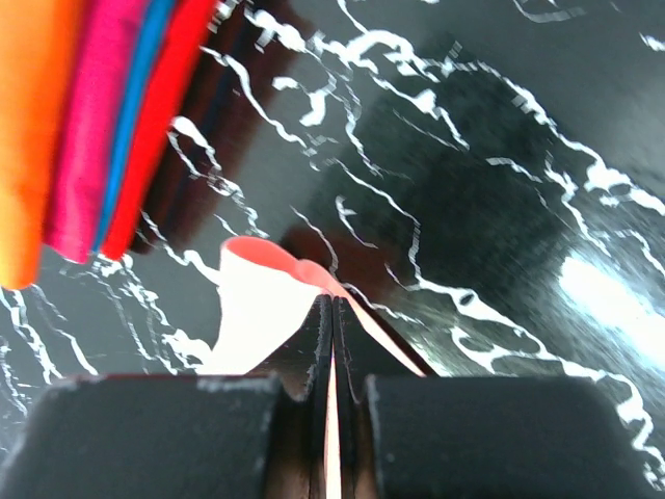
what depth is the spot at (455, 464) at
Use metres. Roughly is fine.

0.03

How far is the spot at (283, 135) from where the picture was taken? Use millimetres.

195

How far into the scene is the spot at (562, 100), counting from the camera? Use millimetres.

143

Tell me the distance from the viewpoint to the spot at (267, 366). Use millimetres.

85

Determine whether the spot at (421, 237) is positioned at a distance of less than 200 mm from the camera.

Yes.

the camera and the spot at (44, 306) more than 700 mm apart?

No.

